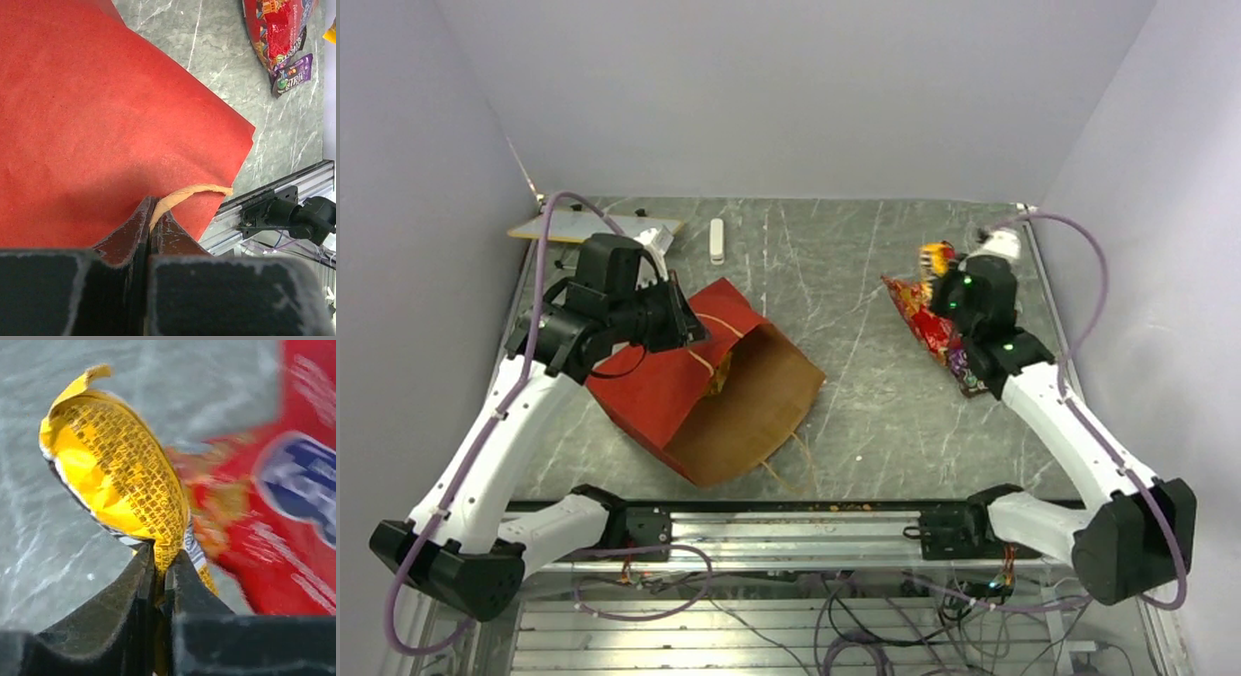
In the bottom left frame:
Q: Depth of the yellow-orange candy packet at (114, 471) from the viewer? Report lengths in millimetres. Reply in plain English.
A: The estimated depth of the yellow-orange candy packet at (114, 471) from the camera is 122 millimetres.
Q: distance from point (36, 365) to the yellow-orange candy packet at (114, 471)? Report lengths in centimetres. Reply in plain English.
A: The estimated distance from the yellow-orange candy packet at (114, 471) to point (36, 365) is 40.3 centimetres.
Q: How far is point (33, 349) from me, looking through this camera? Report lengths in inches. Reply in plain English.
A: From where the picture was taken, point (33, 349) is about 19.1 inches away.
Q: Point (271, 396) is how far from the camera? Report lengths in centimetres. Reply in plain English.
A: Relative to the camera, point (271, 396) sits at a depth of 38.6 centimetres.
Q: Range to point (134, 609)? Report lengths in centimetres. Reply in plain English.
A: Point (134, 609) sits 9.0 centimetres from the camera.
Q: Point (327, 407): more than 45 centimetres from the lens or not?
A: No
